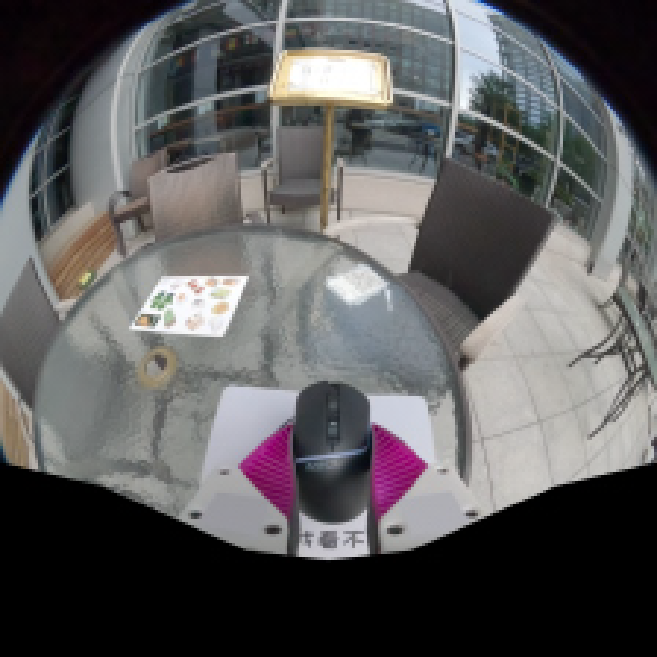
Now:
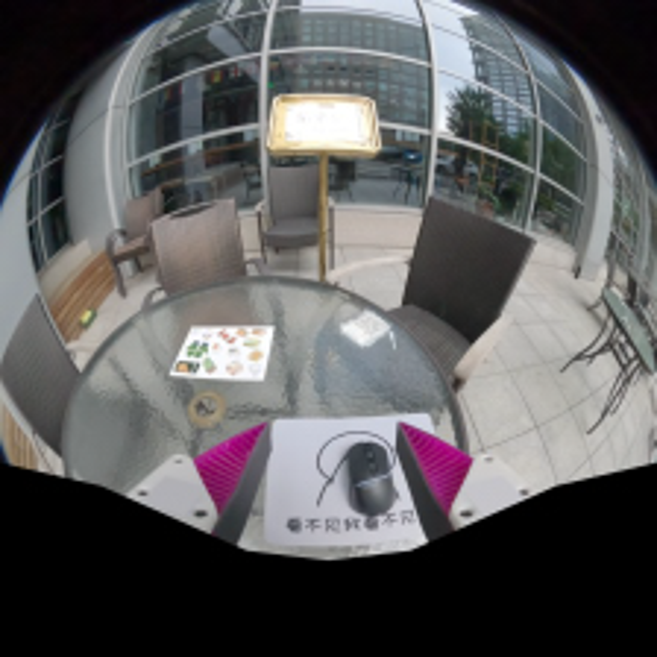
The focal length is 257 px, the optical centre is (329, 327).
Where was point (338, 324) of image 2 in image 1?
[325, 276]
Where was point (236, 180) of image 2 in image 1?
[247, 143]
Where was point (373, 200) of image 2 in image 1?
[387, 167]
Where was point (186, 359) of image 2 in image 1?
[148, 311]
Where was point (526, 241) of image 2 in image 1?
[546, 216]
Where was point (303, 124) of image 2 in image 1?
[309, 76]
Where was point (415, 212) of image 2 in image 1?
[430, 182]
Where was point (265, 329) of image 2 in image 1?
[238, 279]
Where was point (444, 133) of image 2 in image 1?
[465, 110]
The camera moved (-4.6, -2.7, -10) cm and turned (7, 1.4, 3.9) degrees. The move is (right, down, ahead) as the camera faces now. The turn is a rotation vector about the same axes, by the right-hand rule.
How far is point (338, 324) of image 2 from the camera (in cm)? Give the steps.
In image 1: (325, 276)
Lens distortion: small
Corrected for the turn = (325, 276) rotated by (-7, -1.4, -3.9) degrees = (316, 309)
Disparity in x = 316 − 338 = -22 px
Pixels from centre = 316 − 329 = -13 px
Depth = (focal length × move right − pixels from centre × move ahead) ÷ disparity = (257 × (-4.6) − (-13) × (-10)) ÷ (-22) = (-1182.2 − 130) ÷ (-22) = -1312.2 ÷ (-22) = 59.6 cm
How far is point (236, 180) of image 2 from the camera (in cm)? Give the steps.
In image 1: (247, 143)
Lens distortion: too large to triangulate
Estimated depth ≈ 241.6 cm
